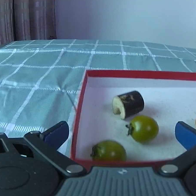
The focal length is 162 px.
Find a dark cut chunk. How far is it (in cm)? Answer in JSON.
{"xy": [128, 104], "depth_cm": 21.4}
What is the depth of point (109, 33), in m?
1.164
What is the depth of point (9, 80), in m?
0.289
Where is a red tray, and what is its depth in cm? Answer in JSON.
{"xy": [148, 74], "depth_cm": 30.7}
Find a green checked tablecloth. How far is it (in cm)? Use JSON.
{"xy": [25, 74], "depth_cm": 32.4}
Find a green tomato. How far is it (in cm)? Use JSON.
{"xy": [144, 129], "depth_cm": 17.9}
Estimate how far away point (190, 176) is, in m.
0.052
